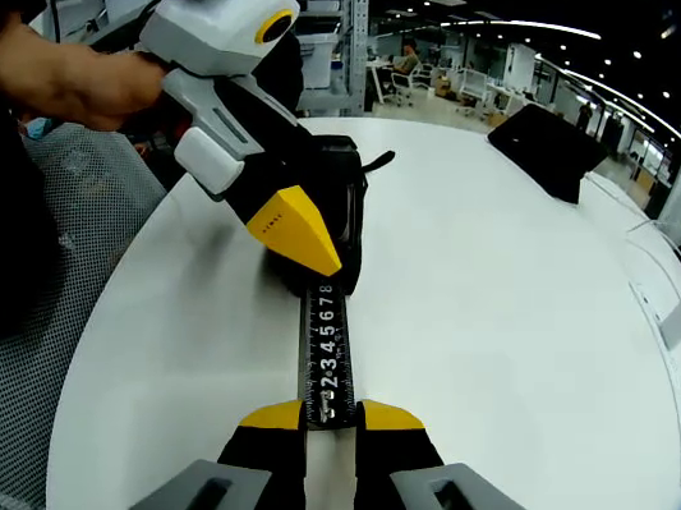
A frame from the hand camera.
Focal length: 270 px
I'd like to know the width of the tape measure at pixel 327,395.
Approx. 2.3 centimetres

At what distance from the camera does the tape measure at pixel 327,395 appear?
Approx. 11.2 centimetres

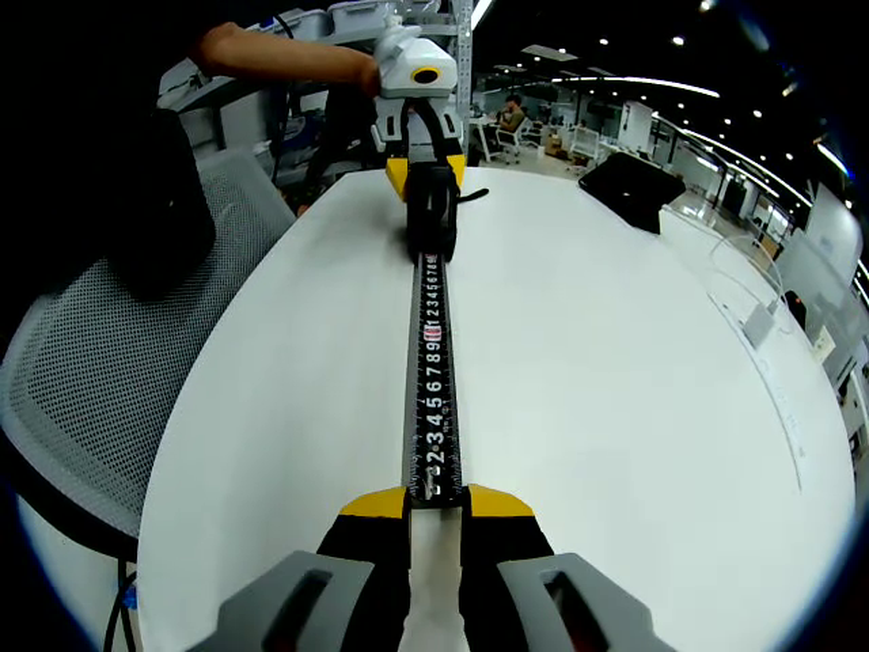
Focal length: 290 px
At what distance from the camera does the tape measure appear?
Approx. 13.0 centimetres

